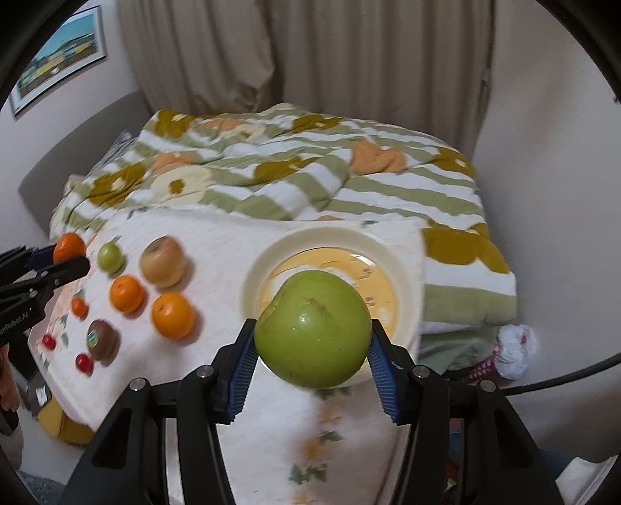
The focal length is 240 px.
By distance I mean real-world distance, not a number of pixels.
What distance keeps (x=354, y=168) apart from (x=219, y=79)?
101.0cm

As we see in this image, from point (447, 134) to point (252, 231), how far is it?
130.0 cm

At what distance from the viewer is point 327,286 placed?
9.4 cm

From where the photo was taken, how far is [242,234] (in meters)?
0.35

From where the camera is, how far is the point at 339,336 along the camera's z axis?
0.275 feet

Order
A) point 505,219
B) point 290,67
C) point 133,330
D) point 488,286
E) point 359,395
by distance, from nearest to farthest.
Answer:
1. point 359,395
2. point 133,330
3. point 488,286
4. point 505,219
5. point 290,67

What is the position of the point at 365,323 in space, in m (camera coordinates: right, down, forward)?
(0.022, 0.023, 0.092)

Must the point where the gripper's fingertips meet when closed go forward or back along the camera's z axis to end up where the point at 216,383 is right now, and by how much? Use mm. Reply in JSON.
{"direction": "back", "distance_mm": 59}

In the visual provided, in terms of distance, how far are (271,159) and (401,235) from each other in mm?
633

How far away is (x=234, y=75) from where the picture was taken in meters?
0.95

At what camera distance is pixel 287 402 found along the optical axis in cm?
21.5

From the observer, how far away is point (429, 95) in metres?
0.91

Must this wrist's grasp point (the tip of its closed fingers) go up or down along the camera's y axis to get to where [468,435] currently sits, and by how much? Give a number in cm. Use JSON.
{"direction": "down", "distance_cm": 1.7}

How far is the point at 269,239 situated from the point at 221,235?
0.08 metres

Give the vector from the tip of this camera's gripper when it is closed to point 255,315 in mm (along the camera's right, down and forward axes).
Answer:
(-63, 19, 132)

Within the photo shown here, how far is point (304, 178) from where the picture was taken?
0.63 meters

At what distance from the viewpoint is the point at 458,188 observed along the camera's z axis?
2.175ft

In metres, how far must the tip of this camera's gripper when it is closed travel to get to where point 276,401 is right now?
0.14

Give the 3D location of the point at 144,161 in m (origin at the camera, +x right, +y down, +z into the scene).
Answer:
(-0.771, -0.485, 0.828)

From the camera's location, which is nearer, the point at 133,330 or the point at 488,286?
the point at 133,330

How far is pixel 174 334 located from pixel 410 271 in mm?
281

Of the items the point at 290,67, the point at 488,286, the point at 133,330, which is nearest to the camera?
the point at 133,330

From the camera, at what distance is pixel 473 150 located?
924 mm

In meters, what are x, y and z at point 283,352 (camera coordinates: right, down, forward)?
(-0.010, 0.033, 0.086)

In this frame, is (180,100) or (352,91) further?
(180,100)

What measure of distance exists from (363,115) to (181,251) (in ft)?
4.14

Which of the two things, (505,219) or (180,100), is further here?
(180,100)
